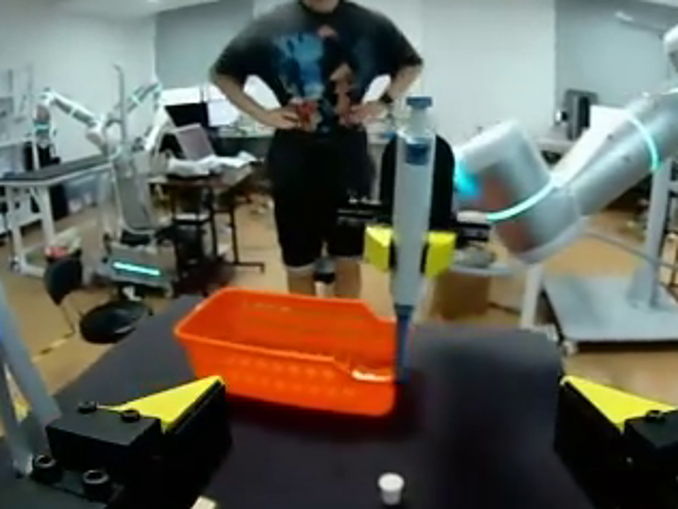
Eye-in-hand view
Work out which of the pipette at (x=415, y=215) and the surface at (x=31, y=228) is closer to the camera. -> The pipette at (x=415, y=215).
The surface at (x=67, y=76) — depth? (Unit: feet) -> Roughly 14.6 ft.
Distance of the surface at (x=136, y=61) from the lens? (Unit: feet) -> Roughly 18.3 ft.
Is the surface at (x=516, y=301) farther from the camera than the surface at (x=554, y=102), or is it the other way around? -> The surface at (x=554, y=102).
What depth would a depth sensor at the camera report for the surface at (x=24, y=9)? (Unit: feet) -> Roughly 11.7 ft.
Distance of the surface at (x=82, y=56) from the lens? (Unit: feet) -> Roughly 15.1 ft.
